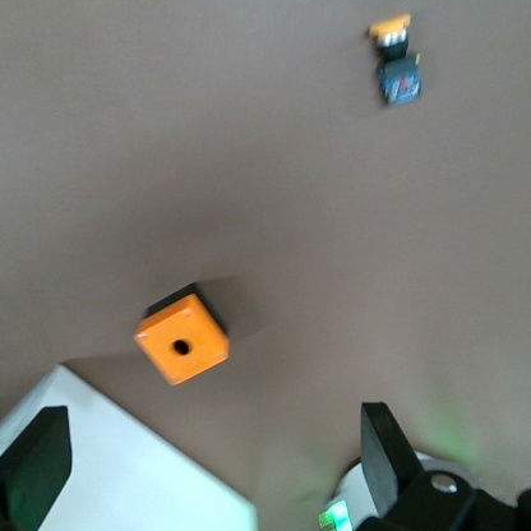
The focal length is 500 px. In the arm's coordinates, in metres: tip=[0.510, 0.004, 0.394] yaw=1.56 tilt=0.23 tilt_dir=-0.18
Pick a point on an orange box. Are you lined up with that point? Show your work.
Orange box: pixel (184, 340)
Where the gripper would land: (248, 164)
Gap right in the picture: about -0.072 m
Gap up in the picture: about -0.191 m
Picture right, in the arm's axes = (cos(yaw), sin(yaw)) = (cos(1.56), sin(1.56)) = (0.011, 1.000)
Picture up, in the arm's axes = (-sin(yaw), cos(yaw)) = (-1.000, 0.011)
Move = gap right * picture right + gap up * picture up = -0.072 * (0.011, 1.000) + (-0.191) * (-1.000, 0.011) = (0.190, -0.074) m
New position = tip + move = (0.510, 0.004) + (0.190, -0.074) = (0.700, -0.070) m
Distance to move = sqrt(0.190^2 + (-0.074)^2) = 0.204 m
Lined up (within 0.02 m)? 0.204 >= 0.02, so no
